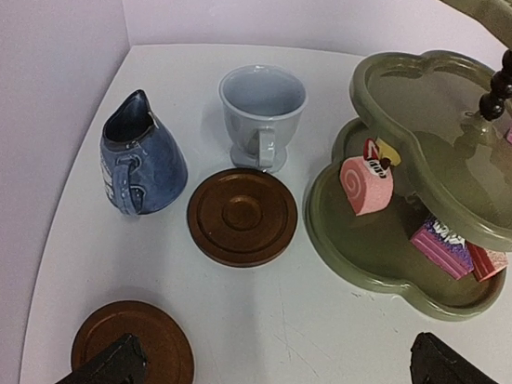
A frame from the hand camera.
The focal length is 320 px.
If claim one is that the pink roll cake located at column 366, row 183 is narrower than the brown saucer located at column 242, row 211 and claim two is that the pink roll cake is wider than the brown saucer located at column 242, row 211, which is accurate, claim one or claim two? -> Claim one
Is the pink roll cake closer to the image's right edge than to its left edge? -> Yes
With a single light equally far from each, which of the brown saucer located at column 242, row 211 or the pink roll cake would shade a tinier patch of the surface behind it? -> The pink roll cake
